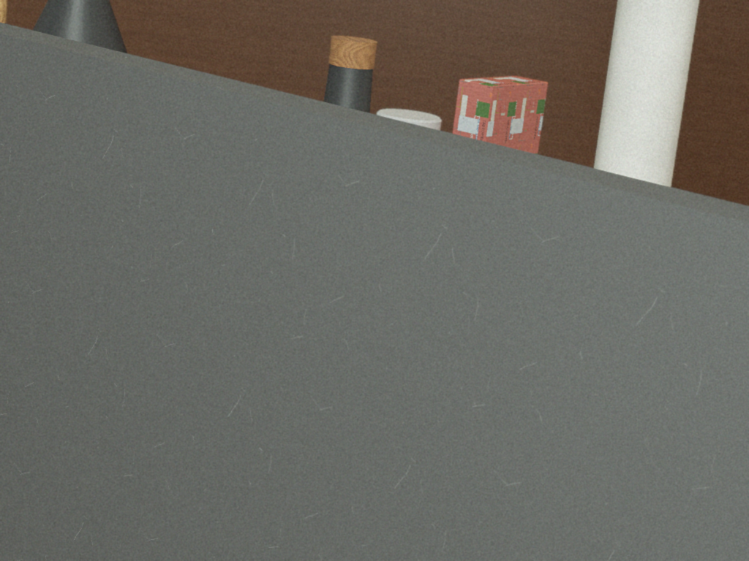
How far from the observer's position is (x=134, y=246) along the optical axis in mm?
520

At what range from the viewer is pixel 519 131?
1441mm

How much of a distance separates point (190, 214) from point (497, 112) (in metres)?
0.924

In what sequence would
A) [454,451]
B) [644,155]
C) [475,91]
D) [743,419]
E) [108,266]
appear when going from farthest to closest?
[475,91] → [644,155] → [108,266] → [454,451] → [743,419]

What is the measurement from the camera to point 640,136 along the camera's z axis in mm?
914

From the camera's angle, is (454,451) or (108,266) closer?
(454,451)

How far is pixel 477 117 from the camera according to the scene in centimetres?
139.8

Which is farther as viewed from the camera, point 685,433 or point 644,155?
point 644,155

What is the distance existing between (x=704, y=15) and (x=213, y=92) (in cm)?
369.0

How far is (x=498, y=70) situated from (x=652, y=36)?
3.205 metres

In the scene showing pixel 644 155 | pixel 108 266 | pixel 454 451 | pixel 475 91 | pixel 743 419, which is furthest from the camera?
pixel 475 91

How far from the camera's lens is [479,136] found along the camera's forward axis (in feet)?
4.593

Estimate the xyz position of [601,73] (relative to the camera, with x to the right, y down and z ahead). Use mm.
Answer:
(588, -537, 4064)

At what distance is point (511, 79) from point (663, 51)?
0.543m

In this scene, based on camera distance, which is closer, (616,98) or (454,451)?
(454,451)

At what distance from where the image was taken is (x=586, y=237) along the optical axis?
0.406 m

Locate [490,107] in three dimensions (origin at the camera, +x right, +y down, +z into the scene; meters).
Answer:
(0.103, -0.154, 1.389)

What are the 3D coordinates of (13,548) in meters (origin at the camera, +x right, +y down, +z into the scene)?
(-0.134, 0.100, 0.584)

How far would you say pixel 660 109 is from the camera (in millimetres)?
911

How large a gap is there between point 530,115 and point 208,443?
983 millimetres

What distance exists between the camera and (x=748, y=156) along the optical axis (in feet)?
13.434

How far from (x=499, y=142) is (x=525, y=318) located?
1.007 metres

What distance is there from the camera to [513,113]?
4.669ft
